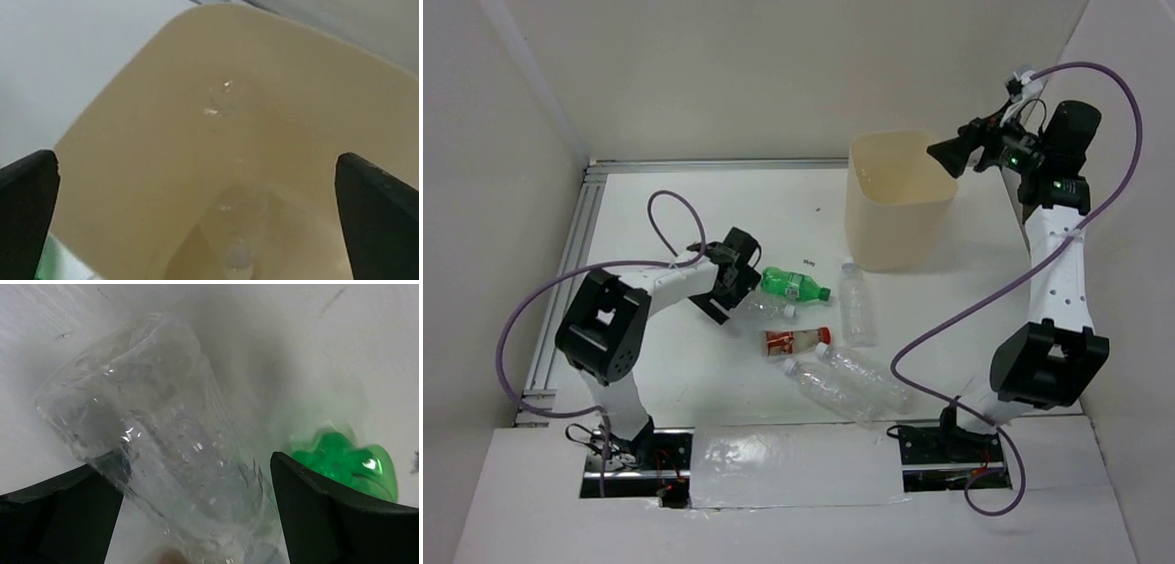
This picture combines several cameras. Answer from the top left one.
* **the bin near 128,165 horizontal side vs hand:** Left.
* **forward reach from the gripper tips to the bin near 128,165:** 11.4cm.
